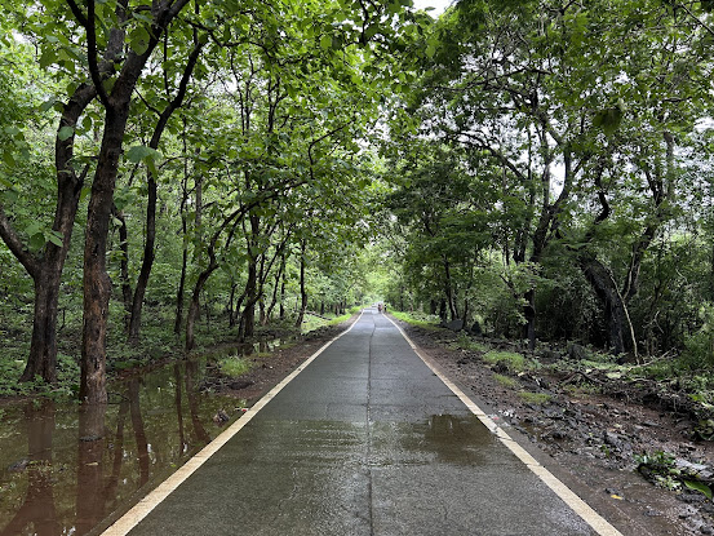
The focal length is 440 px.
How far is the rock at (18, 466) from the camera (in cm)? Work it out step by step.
Edges: (8, 470), (29, 461)
Real size ≈ 22.2 cm
Size in the image = √((29 − 8)² + (470 − 461)²) = 23 px
Distance from the camera = focal length × real size ÷ size in the image = 440 × 22.2 ÷ 23 = 424.7 cm
